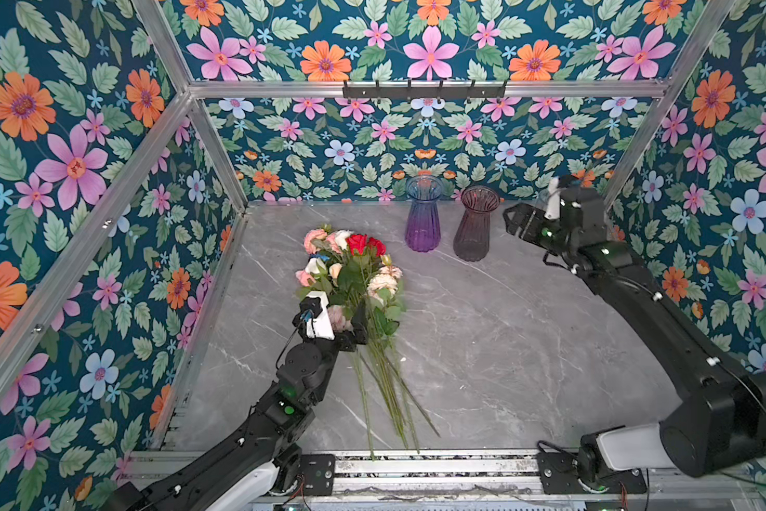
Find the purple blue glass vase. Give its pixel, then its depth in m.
(422, 220), 0.998 m
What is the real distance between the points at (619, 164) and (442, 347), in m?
0.76
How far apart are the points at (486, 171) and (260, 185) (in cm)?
71.5
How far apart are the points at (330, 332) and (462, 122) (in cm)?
66.9
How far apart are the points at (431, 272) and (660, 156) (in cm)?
68.1
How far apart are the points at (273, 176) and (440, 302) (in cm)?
64.4
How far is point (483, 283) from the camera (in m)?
1.05
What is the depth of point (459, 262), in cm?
108.1
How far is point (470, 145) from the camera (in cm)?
109.8
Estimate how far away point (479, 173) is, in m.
1.18
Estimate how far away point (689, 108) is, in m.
0.90
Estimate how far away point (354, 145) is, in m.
1.10
